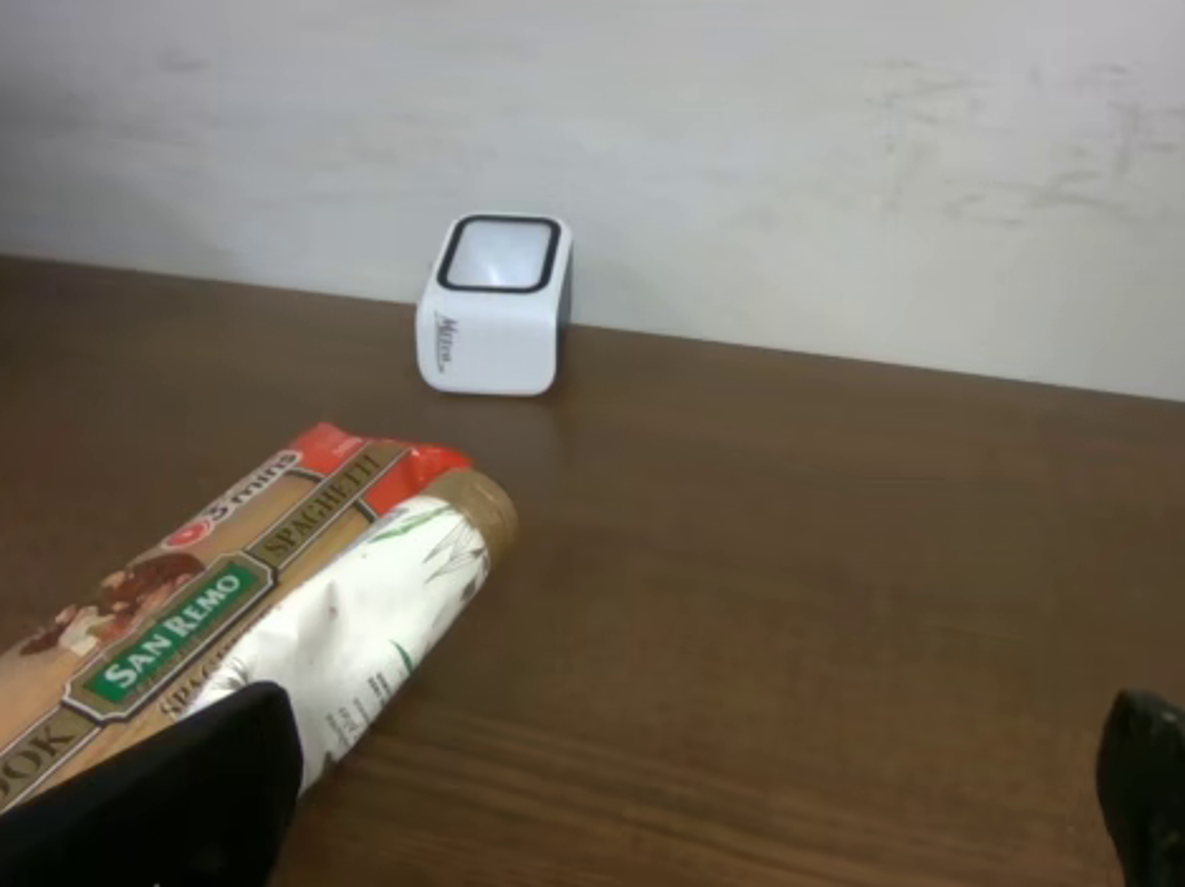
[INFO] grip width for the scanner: 9.5cm
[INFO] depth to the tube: 30.1cm
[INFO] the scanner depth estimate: 52.2cm
